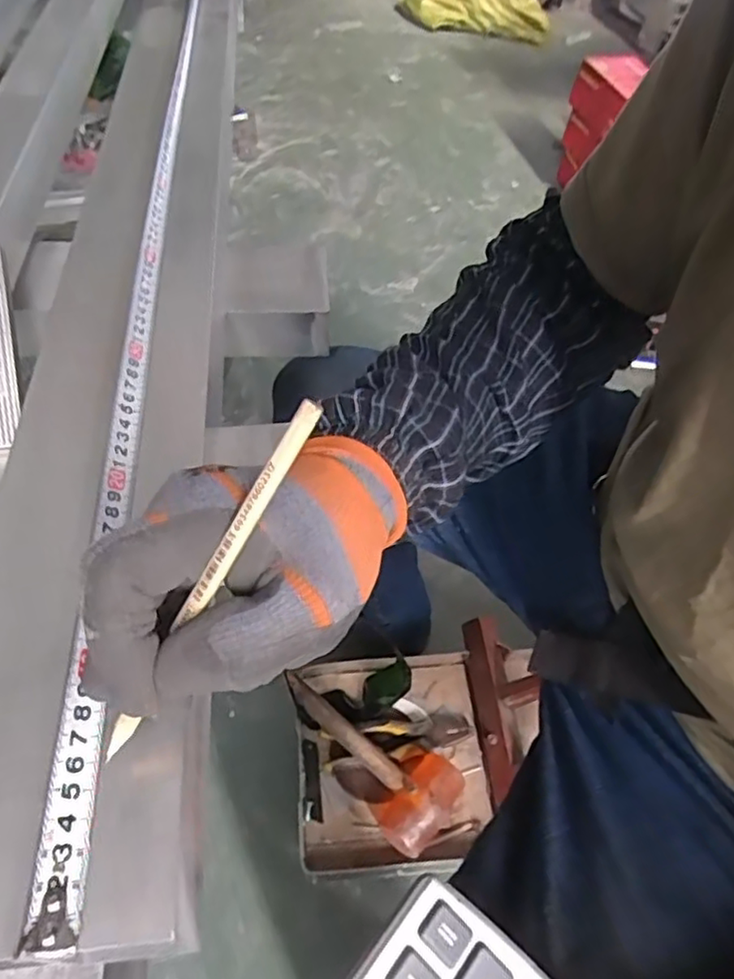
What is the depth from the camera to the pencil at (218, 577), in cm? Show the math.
Edge pixels: (314, 403), (106, 760)
Actual span across the view: about 14.4 cm
Span in the image = sqrt((314 - 106)^2 + (760 - 403)^2) = 413 px
Focal length: about 650 px
Depth = focal length * actual span / span in the image = 650 * 14.4 / 413 = 22.7 cm
